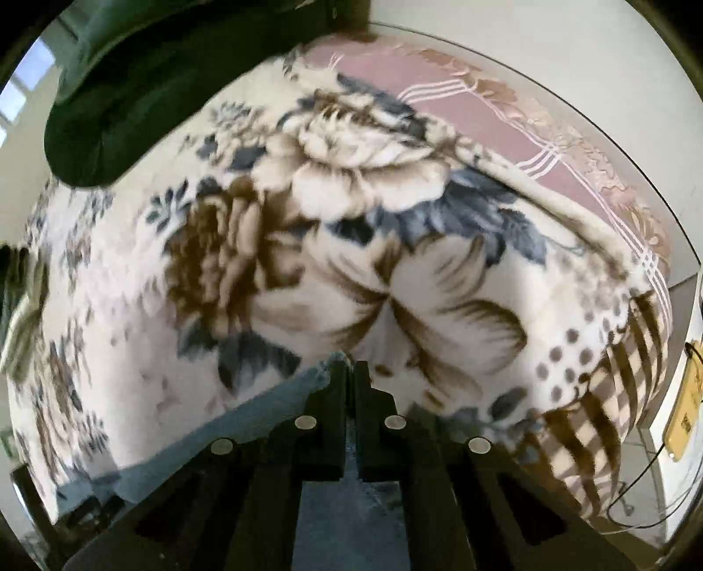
**Question:** How far back from the lens is the spot at pixel (163,490)?
**Answer:** 40 mm

**Question:** From the camera's point of view, how much farther is the spot at pixel (163,165) than the spot at pixel (215,476)?
**Answer:** 112 mm

**Question:** Distance, the spot at pixel (215,476) to the spot at pixel (313,417)?
**Answer:** 33 mm

**Question:** How far away from the viewer does the spot at pixel (285,435) sit?
**Answer:** 65 mm

**Question:** How far is it from the spot at pixel (394,418) over to the spot at pixel (285,435)?
**Answer:** 31 mm

**Question:** Along the viewing direction, how far away is the spot at pixel (313,417)?
**Answer:** 73 mm

**Question:** How far is the spot at pixel (394,418) from where the picture was taken?
**Answer:** 72 mm

